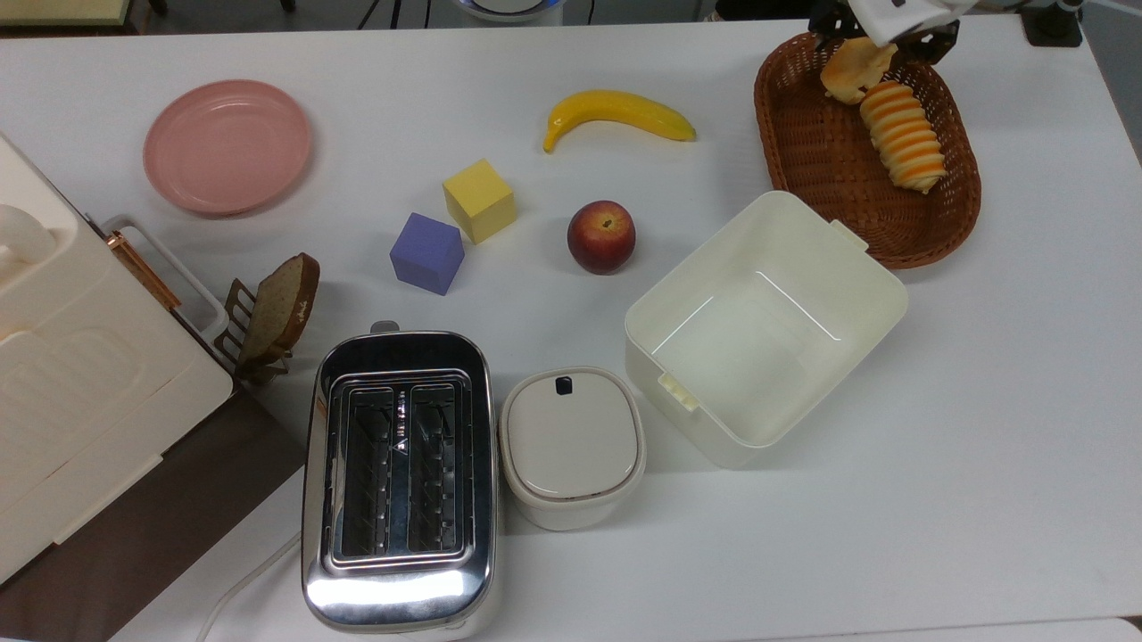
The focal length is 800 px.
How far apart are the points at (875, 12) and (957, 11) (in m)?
0.077
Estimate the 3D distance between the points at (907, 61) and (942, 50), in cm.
4.9
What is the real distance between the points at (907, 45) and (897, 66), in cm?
6.1
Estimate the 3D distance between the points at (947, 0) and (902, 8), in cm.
3.7
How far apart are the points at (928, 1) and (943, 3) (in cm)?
1.3
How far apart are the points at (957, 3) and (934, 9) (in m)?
0.019
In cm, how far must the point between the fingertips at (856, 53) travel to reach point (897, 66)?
5.0
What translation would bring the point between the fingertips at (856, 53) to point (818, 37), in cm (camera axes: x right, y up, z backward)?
-5.3, 1.1, 2.5
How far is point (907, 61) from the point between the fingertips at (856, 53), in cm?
6.0
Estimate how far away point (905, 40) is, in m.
0.821
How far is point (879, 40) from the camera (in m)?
0.751
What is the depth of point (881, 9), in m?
0.741
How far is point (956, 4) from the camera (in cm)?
73.1
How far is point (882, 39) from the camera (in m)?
0.748
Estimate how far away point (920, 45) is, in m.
0.897
